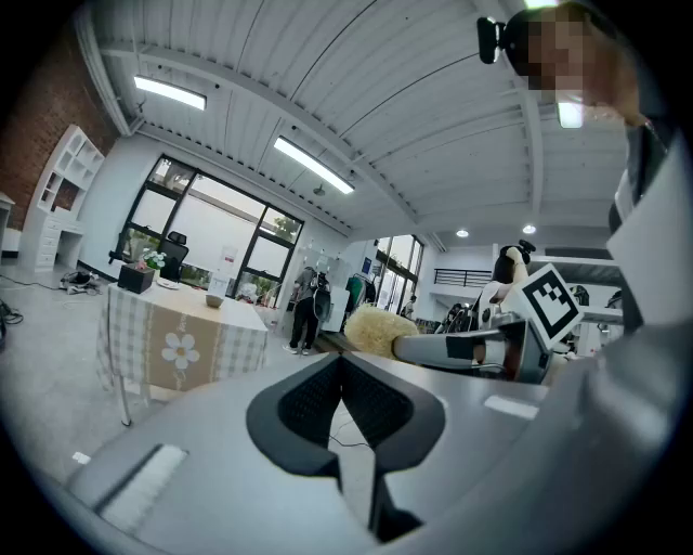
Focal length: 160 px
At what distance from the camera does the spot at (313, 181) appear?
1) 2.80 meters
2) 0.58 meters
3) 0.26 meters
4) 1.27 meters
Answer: 1
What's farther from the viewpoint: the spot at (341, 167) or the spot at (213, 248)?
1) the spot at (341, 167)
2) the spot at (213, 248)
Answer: 2
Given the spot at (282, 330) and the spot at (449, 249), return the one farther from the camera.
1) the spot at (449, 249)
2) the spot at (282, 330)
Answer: 1
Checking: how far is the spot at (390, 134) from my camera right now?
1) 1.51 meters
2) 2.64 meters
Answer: 1
